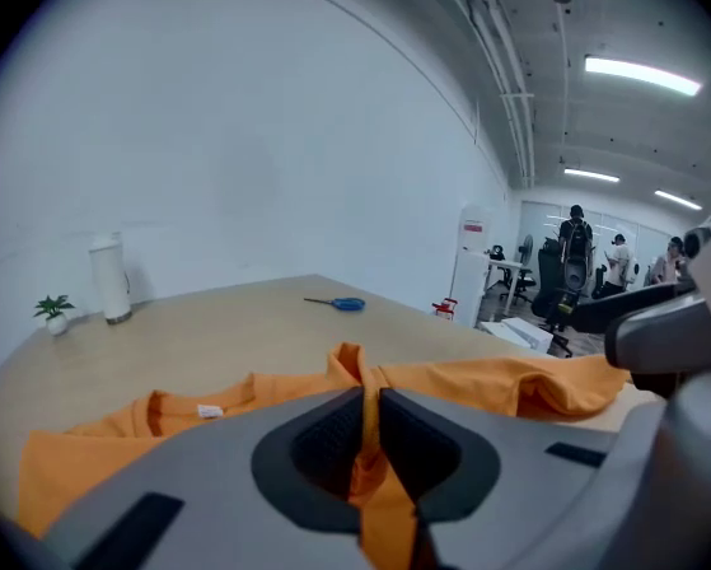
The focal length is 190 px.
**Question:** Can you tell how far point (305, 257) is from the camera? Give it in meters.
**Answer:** 0.72 meters

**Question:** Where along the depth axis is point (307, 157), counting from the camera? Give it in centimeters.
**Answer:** 63 centimeters

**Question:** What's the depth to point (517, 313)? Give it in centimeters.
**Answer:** 228 centimeters

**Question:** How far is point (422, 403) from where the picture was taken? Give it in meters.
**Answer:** 0.08 meters

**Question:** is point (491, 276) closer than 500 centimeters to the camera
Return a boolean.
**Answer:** True

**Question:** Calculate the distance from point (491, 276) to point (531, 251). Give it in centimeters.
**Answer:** 118 centimeters

